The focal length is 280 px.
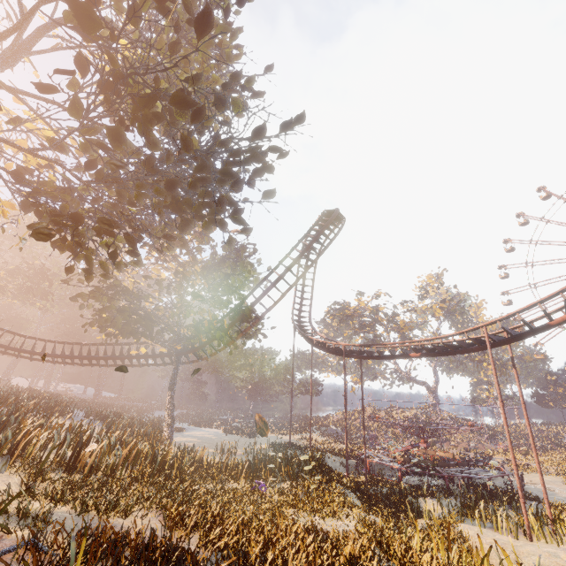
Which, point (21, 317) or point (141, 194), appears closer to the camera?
point (141, 194)

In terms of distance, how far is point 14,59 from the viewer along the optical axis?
631 cm

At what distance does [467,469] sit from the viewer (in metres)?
22.8

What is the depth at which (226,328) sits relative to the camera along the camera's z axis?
2184cm

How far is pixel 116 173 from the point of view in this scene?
21.8 ft

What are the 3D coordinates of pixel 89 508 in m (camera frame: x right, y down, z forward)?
(-4.60, 5.37, 6.73)

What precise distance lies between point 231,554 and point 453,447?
1959 inches

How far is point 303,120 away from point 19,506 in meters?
10.5

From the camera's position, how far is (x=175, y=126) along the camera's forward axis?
19.8 ft

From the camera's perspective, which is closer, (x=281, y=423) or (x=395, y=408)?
(x=281, y=423)

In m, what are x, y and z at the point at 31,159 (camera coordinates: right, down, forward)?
(-8.33, -4.08, 9.37)

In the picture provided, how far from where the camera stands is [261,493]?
1253 centimetres

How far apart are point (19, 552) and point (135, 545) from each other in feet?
5.09

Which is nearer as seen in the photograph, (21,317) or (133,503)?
(133,503)

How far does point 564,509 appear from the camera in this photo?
626 inches

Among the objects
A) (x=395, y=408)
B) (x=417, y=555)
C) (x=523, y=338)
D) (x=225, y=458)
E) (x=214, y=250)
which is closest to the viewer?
(x=417, y=555)

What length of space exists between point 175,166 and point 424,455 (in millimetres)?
33218

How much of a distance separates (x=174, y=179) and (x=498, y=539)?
59.7 feet

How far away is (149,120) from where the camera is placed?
523 centimetres

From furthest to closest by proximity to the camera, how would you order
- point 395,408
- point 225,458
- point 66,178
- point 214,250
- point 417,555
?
point 395,408, point 214,250, point 225,458, point 417,555, point 66,178

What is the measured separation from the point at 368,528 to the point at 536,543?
8707 mm

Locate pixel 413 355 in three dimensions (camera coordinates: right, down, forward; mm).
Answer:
(9406, 5261, 20406)

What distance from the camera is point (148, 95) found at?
4973 millimetres
